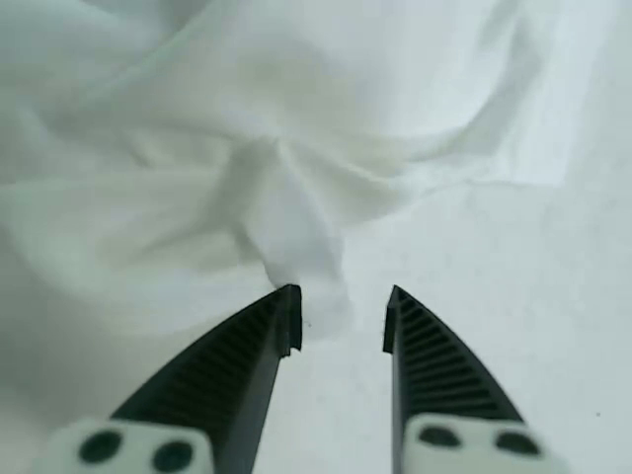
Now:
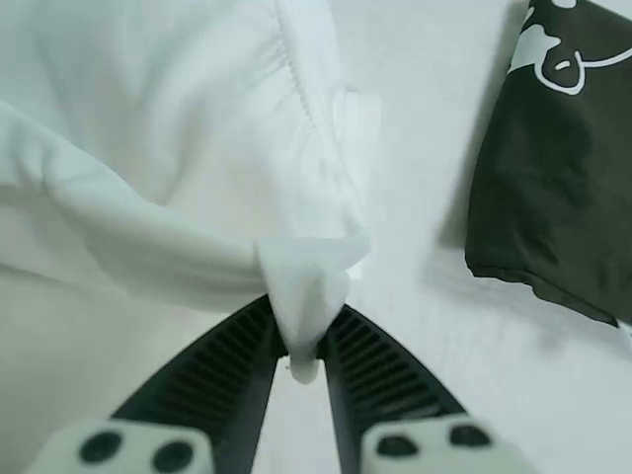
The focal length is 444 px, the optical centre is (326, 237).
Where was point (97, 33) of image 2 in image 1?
out of view
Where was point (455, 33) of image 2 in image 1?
out of view
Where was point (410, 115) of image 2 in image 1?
out of view
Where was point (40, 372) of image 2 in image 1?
[85, 264]
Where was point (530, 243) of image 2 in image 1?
out of view
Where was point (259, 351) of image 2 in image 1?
on the gripper
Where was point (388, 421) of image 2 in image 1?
on the gripper
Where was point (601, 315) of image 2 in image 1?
out of view
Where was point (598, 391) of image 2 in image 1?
out of view
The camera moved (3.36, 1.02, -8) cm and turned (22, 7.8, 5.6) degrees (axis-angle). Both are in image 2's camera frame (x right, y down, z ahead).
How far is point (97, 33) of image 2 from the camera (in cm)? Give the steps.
Match in image 1: out of view, so can't triangulate
Estimated depth ≈ 19.5 cm
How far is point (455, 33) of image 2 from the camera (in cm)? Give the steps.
Match in image 1: out of view, so can't triangulate
Estimated depth ≈ 22.6 cm
